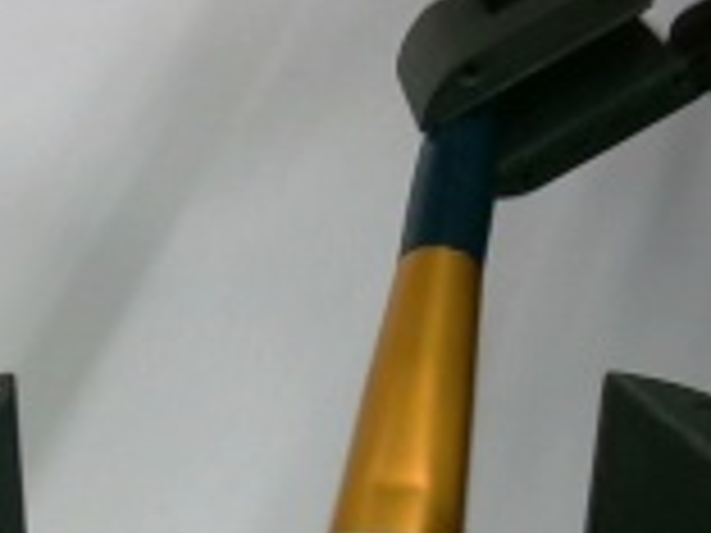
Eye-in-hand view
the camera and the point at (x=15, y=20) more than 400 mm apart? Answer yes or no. No
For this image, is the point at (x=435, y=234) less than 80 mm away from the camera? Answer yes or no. No
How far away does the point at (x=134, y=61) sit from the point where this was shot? 271 mm
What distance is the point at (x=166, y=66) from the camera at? 273 mm
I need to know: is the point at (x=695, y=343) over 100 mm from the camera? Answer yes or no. Yes
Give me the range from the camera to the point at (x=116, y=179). 256 mm
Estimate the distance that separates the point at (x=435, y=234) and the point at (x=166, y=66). 139 mm
